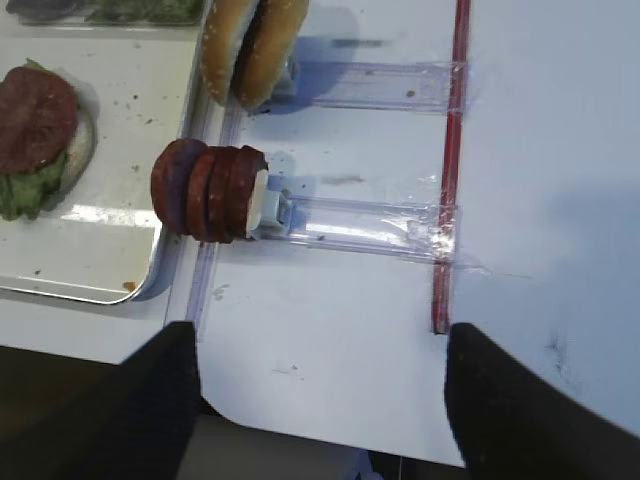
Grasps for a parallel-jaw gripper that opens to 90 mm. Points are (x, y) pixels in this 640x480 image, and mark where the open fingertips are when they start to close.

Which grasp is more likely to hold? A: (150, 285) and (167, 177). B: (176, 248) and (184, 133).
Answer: B

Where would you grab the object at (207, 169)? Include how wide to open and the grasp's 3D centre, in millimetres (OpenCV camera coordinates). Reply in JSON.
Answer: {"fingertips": [[229, 253], [247, 141]], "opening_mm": 78, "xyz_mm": [-55, -19, 323]}

